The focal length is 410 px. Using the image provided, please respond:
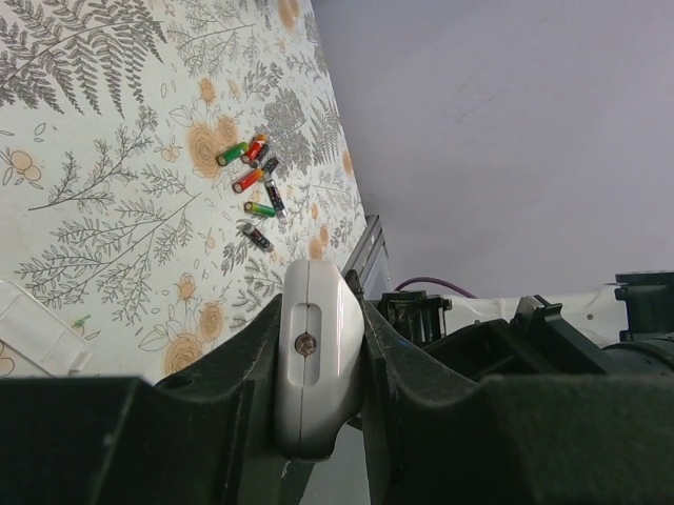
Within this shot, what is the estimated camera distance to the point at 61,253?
22.2 centimetres

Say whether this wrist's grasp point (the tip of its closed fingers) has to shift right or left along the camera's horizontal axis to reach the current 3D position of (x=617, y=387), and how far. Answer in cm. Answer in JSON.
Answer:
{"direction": "right", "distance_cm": 2.5}

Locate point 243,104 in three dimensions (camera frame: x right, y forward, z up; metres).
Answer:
(-0.084, 0.407, 0.150)

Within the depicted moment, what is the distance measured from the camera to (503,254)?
761 millimetres

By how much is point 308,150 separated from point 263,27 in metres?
0.15

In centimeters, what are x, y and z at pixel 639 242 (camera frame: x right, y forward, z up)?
(51.7, 67.8, 2.3)

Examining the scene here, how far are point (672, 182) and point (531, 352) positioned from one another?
637mm

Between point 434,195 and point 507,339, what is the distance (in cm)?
58.6

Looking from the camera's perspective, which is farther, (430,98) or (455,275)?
(455,275)

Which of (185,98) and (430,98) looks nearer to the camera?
(185,98)

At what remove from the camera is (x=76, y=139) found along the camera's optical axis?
0.777ft

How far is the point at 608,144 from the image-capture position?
622mm

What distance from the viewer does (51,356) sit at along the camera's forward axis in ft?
0.69

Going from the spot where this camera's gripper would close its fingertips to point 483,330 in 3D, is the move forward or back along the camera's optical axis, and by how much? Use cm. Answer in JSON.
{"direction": "forward", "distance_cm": 5.0}

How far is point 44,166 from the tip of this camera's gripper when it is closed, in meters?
0.18

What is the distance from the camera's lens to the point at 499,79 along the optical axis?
2.041 feet

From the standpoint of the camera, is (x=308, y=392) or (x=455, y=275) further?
(x=455, y=275)

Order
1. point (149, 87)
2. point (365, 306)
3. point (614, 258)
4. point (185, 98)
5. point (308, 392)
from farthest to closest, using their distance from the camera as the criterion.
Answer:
point (614, 258) → point (185, 98) → point (149, 87) → point (365, 306) → point (308, 392)

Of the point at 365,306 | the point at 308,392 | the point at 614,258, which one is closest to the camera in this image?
the point at 308,392

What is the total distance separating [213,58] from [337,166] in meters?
0.29

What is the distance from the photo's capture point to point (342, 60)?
26.56 inches

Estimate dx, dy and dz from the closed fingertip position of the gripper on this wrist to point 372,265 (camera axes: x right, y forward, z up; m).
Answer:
(0.080, 0.598, 0.001)

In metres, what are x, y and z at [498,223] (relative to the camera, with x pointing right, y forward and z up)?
(0.303, 0.735, 0.059)

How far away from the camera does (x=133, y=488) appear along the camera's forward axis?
36 mm

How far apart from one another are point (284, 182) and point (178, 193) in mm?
175

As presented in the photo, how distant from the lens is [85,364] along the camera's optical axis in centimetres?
22.9

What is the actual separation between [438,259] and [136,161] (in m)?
0.64
